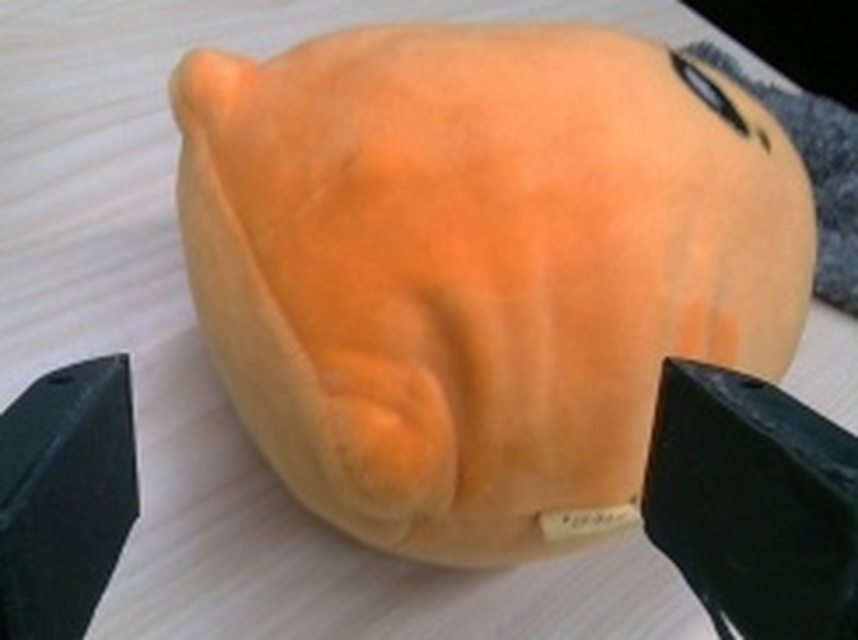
The image puts the black eye at column 695, row 78 at a depth of 15.6 centimeters.
The straight-line distance between the small tag at column 569, row 526 and the black eye at column 695, row 78 is 9.6 centimeters.
The orange plush toy at column 499, row 211 is roughly 13.0 centimeters across.
